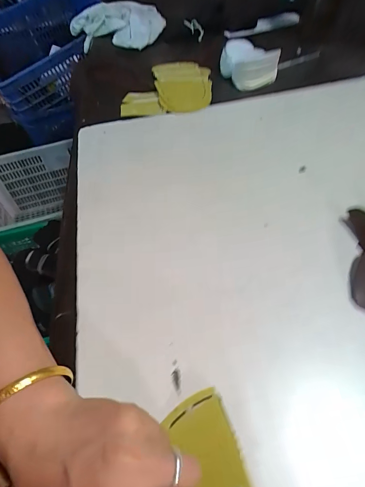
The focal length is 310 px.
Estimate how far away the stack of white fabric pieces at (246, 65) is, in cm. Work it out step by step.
Edges: (219, 61), (279, 61)
True span ≈ 11.4 cm
Apparent span = 279 − 219 = 60 px
Depth = focal length × true span / apparent span = 310 × 11.4 / 60 = 58.9 cm
